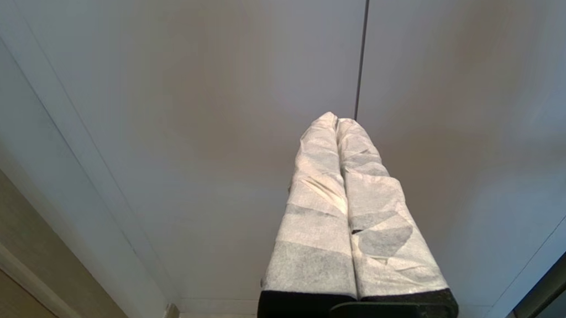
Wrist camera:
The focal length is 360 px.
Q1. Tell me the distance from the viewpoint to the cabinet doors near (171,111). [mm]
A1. Roughly 677 mm.

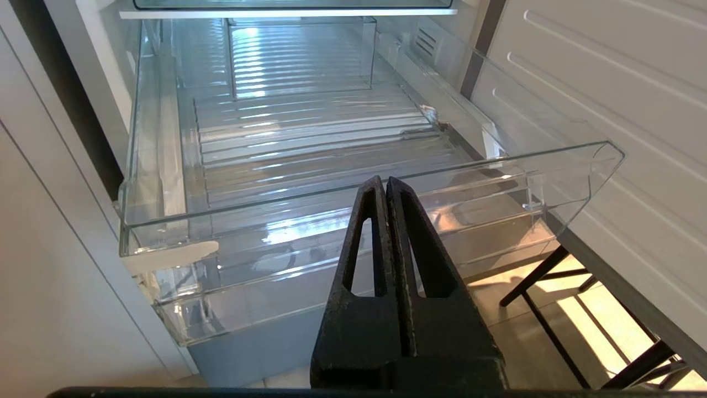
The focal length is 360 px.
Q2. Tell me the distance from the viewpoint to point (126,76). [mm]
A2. Roughly 449 mm.

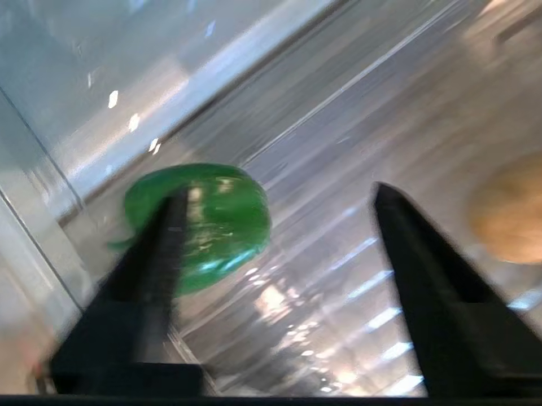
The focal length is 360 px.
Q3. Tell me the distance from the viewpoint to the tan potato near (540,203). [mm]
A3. Roughly 215 mm.

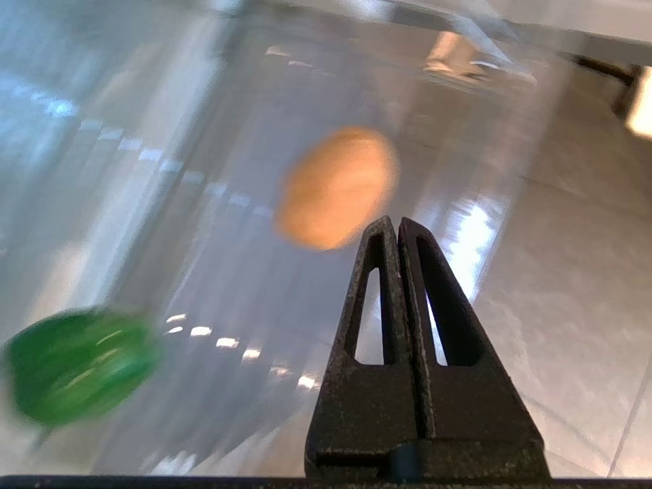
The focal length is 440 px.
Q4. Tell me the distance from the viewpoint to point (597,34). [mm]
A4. Roughly 346 mm.

